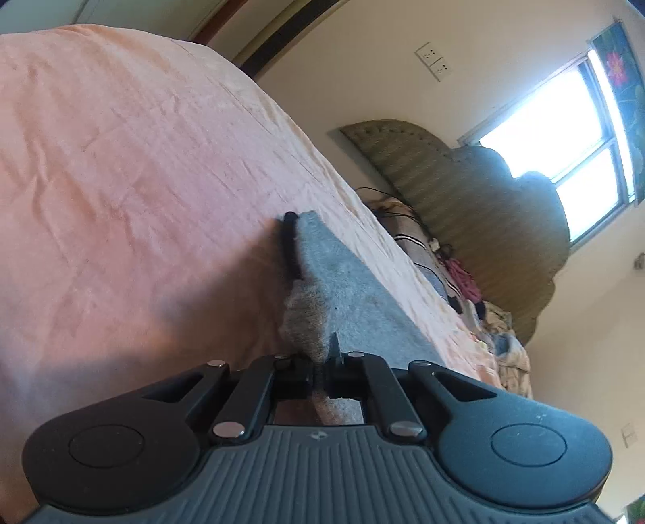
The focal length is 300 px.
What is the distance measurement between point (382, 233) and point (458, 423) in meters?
0.58

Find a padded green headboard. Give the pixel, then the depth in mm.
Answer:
[484, 194], 1285 mm

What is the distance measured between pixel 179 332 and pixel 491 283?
5.970 feet

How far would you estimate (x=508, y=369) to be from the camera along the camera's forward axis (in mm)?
1155

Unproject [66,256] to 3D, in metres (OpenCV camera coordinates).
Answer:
(-0.128, -0.006, 0.113)

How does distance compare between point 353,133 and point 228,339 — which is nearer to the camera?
point 228,339

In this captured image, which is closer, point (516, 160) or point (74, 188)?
point (74, 188)

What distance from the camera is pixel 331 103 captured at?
1125 millimetres

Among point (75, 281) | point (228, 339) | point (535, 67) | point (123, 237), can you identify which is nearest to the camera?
point (75, 281)

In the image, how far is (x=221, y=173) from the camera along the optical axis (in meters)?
0.26

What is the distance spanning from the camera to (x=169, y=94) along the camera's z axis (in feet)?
0.85

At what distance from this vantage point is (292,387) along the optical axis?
98 mm

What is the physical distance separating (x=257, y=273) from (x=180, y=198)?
8.5cm

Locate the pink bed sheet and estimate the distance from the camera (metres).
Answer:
(121, 161), 0.170 metres

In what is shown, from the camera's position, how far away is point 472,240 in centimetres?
143.9

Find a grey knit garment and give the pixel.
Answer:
(355,290)

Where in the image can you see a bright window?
(564, 133)

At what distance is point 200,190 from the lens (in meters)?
0.23

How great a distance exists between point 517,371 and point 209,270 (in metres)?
1.49

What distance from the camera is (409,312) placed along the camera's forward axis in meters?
0.48

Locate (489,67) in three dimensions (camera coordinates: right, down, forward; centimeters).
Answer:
(77.0, -90.8, 96.6)
